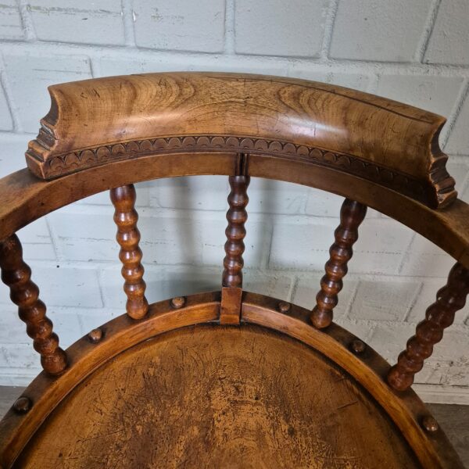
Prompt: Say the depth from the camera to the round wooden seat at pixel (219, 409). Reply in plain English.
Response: The round wooden seat at pixel (219, 409) sits about 0.785 m away.

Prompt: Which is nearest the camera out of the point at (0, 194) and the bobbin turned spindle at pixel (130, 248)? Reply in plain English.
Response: The point at (0, 194) is the nearer one.

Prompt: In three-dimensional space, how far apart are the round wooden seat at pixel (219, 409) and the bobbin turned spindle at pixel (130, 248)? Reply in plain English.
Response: About 0.207 m.

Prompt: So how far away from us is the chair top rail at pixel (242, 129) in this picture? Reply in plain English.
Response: The depth is 0.719 m.

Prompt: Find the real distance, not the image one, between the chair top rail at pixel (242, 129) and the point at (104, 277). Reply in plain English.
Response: Close to 0.476 m.

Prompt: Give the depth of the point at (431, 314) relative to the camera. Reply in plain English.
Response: 0.732 m, roughly.

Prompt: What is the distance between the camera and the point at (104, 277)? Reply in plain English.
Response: Roughly 1.105 m from the viewpoint.

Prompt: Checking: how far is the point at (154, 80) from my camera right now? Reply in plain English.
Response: Somewhere near 0.714 m.

